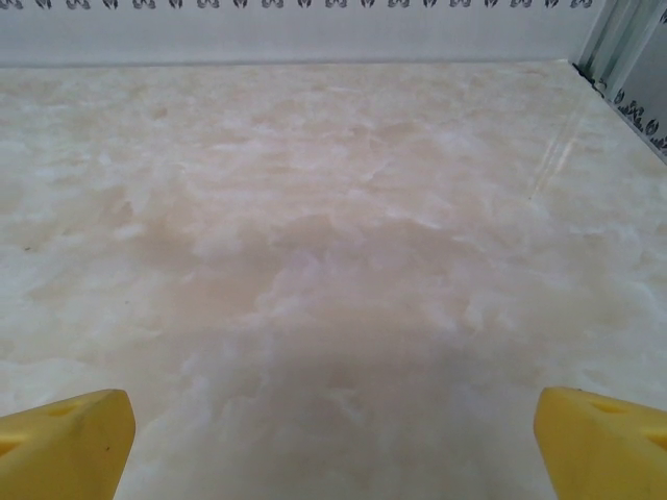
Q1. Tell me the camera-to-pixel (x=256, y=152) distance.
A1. It's 28.9 cm away.

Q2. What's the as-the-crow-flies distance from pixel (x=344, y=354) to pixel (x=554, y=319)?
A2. 10.7 cm or so.

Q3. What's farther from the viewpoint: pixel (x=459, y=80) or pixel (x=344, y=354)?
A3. It's pixel (x=459, y=80).

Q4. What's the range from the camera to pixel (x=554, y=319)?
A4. It's 20.3 cm away.

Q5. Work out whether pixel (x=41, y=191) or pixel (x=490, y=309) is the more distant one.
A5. Looks like pixel (x=41, y=191).

